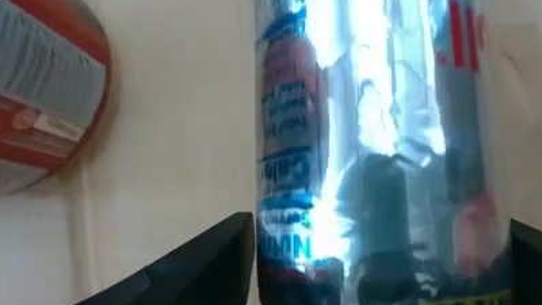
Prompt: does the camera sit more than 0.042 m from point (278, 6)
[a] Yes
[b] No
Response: [a]

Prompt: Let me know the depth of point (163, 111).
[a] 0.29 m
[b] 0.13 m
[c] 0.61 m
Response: [b]

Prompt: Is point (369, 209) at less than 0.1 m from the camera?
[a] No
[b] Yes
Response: [b]

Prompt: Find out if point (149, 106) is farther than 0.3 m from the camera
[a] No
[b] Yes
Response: [a]

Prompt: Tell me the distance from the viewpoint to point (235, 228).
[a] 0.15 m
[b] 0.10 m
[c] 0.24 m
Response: [b]

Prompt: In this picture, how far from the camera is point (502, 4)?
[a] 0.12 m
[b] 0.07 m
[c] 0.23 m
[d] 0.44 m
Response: [a]

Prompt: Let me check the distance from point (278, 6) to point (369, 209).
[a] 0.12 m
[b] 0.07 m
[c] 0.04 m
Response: [c]

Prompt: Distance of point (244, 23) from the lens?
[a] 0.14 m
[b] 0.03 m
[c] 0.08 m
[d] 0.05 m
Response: [a]

